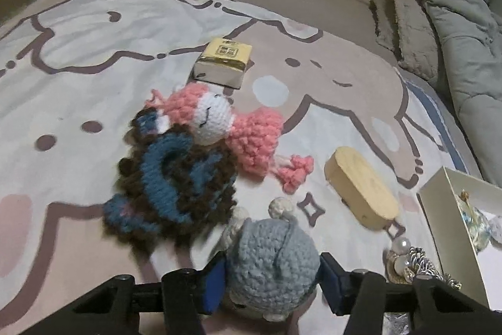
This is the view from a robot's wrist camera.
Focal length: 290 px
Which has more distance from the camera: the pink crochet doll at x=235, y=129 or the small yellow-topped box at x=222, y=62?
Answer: the small yellow-topped box
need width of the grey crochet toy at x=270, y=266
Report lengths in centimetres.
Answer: 4 centimetres
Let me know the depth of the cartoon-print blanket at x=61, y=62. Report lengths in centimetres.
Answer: 23 centimetres
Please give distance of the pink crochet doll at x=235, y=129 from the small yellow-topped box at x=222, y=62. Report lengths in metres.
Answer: 0.11 metres
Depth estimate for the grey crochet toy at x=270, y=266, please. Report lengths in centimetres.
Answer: 12 centimetres
